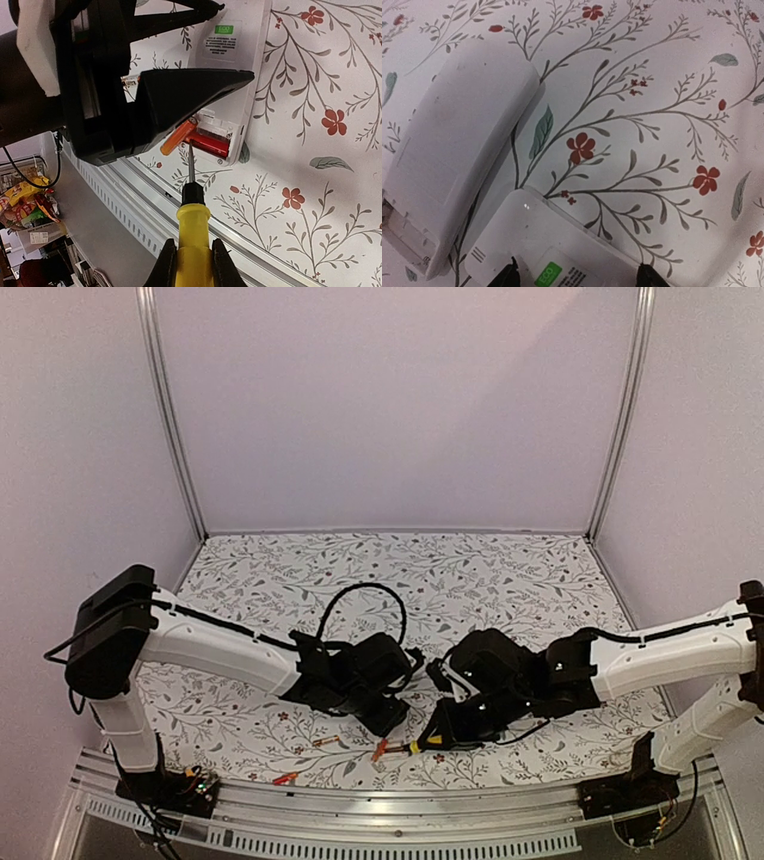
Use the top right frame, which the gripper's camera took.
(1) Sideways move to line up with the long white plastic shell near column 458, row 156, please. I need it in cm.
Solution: 5.6 to the left
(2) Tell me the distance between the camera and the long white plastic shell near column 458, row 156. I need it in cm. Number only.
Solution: 9.8
